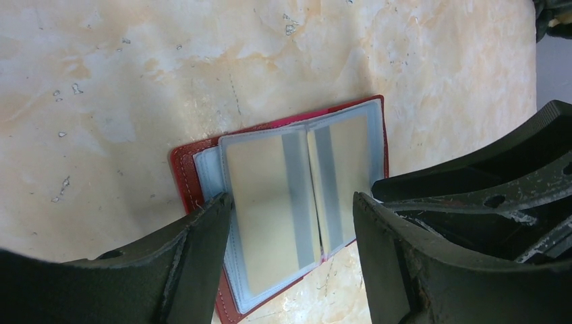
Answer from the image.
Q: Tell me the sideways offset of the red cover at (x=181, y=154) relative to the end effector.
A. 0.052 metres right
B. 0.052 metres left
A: B
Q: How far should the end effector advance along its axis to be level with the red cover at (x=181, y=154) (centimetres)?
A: 1.1 centimetres.
